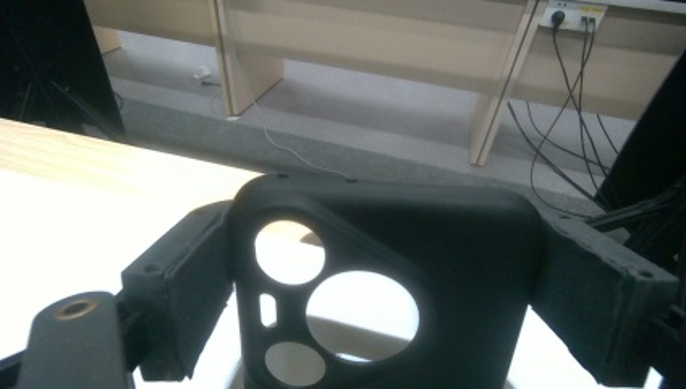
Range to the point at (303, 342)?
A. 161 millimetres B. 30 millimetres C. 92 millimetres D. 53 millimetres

C. 92 millimetres

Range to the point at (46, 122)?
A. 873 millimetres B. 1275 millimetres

B. 1275 millimetres

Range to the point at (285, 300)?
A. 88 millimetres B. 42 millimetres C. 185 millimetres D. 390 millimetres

A. 88 millimetres

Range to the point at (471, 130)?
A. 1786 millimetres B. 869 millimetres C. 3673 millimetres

A. 1786 millimetres

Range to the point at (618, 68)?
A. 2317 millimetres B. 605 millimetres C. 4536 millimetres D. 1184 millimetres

D. 1184 millimetres

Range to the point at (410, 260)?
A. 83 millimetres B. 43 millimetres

A. 83 millimetres

